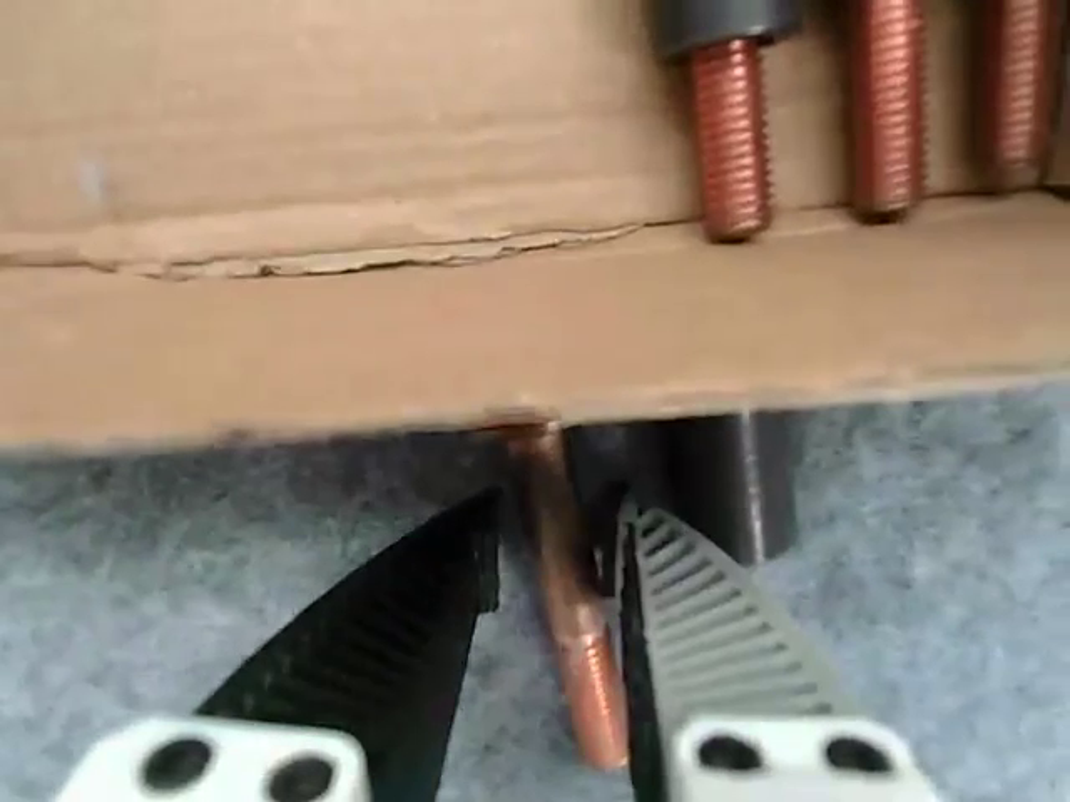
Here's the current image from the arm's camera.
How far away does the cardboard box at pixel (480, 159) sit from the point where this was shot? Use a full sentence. From the viewpoint of this photo, the cardboard box at pixel (480, 159) is 0.096m away.
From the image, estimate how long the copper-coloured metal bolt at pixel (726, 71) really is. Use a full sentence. The object referred to as the copper-coloured metal bolt at pixel (726, 71) is roughly 0.023m long.
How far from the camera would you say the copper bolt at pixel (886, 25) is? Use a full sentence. In this image, the depth of the copper bolt at pixel (886, 25) is roughly 0.087m.
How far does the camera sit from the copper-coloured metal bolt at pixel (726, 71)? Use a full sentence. The image puts the copper-coloured metal bolt at pixel (726, 71) at a depth of 0.087m.
